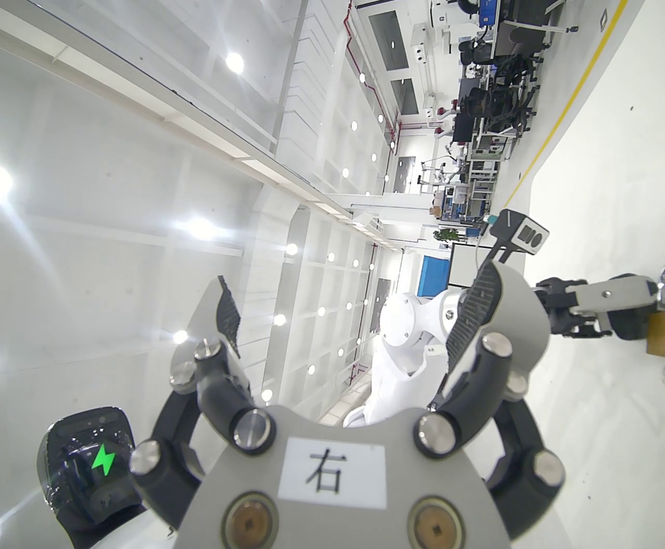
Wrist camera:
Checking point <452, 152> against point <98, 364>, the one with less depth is point <98, 364>.
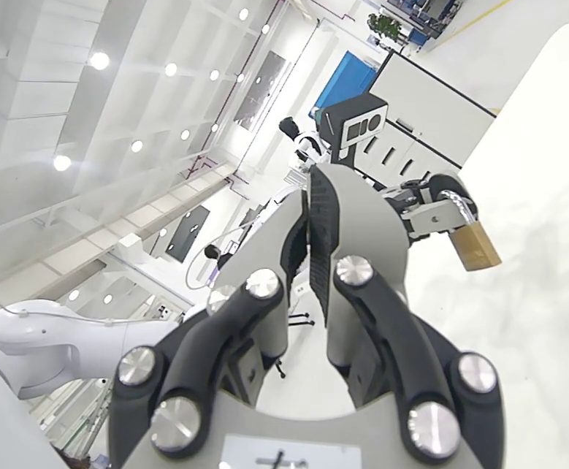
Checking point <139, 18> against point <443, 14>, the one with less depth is point <139, 18>.
